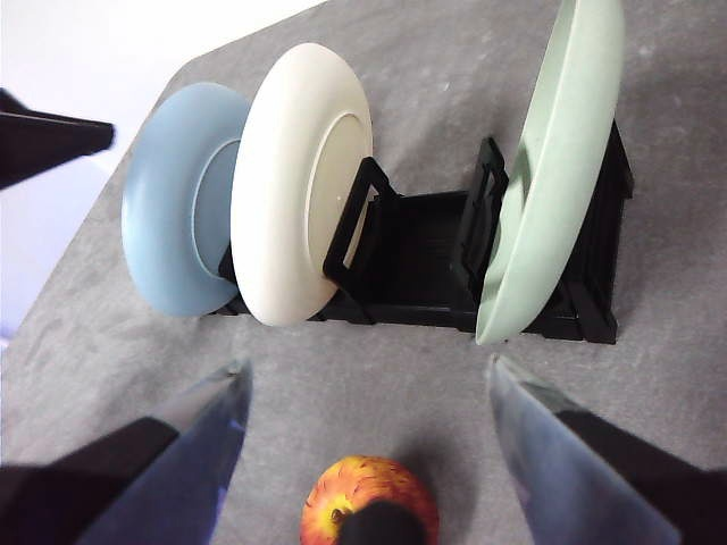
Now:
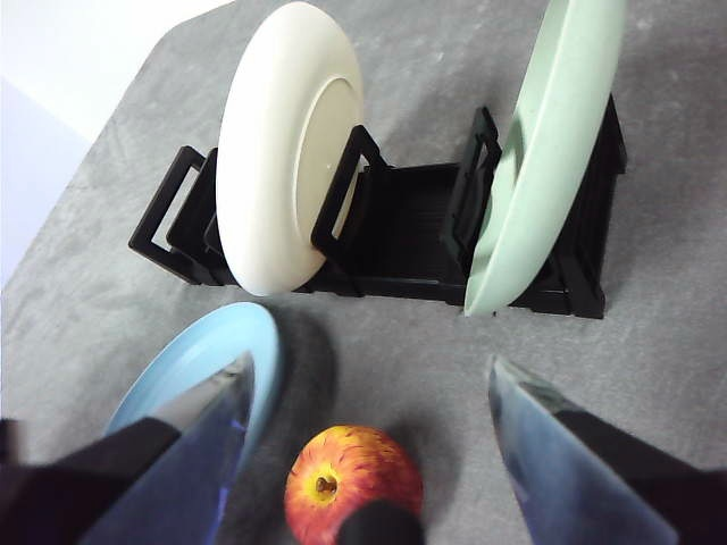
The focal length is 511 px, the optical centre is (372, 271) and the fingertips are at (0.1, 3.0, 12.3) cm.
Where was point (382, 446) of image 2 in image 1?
[396, 477]
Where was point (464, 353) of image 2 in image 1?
[476, 380]
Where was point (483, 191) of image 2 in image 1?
[491, 218]
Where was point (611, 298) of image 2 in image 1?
[623, 323]
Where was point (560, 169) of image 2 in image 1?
[566, 201]
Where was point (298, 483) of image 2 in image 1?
[313, 514]
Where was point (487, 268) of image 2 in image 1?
[498, 295]
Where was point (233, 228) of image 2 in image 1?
[246, 260]
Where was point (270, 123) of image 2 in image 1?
[283, 160]
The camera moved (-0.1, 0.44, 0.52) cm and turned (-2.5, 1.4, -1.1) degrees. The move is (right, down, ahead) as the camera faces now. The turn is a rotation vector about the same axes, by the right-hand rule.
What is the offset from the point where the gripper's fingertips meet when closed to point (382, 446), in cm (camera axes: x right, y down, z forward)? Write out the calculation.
Match in image 1: (396, 477)
Lens distortion: small
Corrected for the turn = (396, 477) rotated by (2.5, -1.4, 1.1) degrees = (380, 452)
Shift in y = 452 - 446 = 6 px, too small to triangulate
Depth ≈ 28.4 cm
Right of the camera = (x - centre x) * depth / focal length = (382 - 372) * 28.4 / 511 = 0.6 cm
Down from the camera = (y - centre y) * depth / focal length = (446 - 271) * 28.4 / 511 = 9.7 cm
Offset = (right, down, depth) - fingertips = (0.6, 9.7, 28.4) - (0.1, 3.0, 12.3) = (0.5, 6.7, 16.1) cm
Between the fingers? no
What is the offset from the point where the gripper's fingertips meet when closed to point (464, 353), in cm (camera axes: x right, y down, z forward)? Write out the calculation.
Match in image 1: (476, 380)
Lens distortion: small
Corrected for the turn = (476, 380) rotated by (2.5, -1.4, 1.1) degrees = (460, 358)
Shift in y = 358 - 353 = 5 px, too small to triangulate
Depth ≈ 33.9 cm
Right of the camera = (x - centre x) * depth / focal length = (464 - 372) * 33.9 / 511 = 6.1 cm
Down from the camera = (y - centre y) * depth / focal length = (353 - 271) * 33.9 / 511 = 5.4 cm
Offset = (right, down, depth) - fingertips = (6.1, 5.4, 33.9) - (0.1, 3.0, 12.3) = (6.0, 2.4, 21.6) cm
Between the fingers? no
